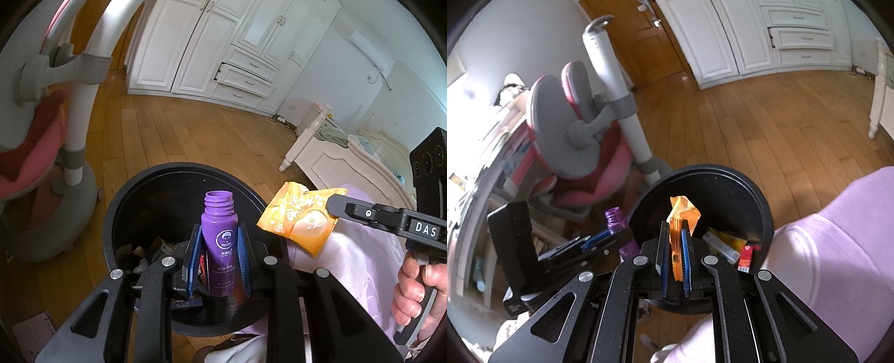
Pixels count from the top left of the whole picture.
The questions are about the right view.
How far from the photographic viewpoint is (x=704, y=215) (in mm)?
461

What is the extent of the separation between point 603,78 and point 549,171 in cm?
35.5

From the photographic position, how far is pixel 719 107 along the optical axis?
48.76 inches

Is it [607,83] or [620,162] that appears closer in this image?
[607,83]

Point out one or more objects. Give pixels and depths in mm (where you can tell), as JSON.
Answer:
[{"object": "table", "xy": [887, 110]}, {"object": "chair", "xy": [581, 145], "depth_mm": 501}]

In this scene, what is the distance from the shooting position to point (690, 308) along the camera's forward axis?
7.59 inches

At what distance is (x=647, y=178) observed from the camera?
0.773m

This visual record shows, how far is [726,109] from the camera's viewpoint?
1179mm

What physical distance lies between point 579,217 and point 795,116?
134.3 cm

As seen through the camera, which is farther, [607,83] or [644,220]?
[607,83]

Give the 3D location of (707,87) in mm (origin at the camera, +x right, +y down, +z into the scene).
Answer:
(382, -1017, 1531)

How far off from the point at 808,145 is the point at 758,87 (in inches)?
32.30

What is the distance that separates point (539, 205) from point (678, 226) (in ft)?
2.256

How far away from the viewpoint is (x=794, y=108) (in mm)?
898

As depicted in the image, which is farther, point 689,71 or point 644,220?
point 689,71

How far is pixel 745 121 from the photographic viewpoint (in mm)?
1019

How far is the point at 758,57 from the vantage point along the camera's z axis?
117.2 centimetres

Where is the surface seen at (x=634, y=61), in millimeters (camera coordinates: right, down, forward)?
(-585, -2017, 2210)
